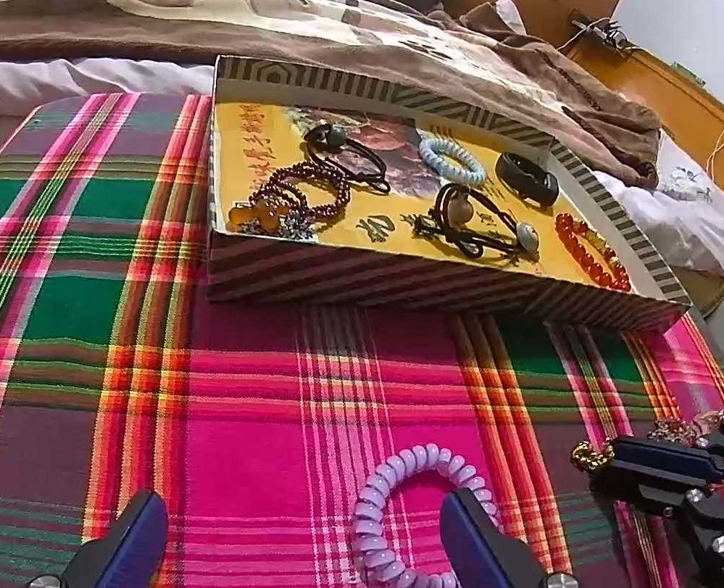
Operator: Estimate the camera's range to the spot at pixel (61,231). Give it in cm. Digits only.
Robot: 17.3
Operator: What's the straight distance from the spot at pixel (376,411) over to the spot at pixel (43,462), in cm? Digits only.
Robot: 11.7
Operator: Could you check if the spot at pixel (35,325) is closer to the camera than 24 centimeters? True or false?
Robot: True
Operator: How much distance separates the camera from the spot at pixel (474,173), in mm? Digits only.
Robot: 311
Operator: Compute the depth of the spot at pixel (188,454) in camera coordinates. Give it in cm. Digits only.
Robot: 12.4
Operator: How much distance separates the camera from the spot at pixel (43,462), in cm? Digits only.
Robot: 10.4
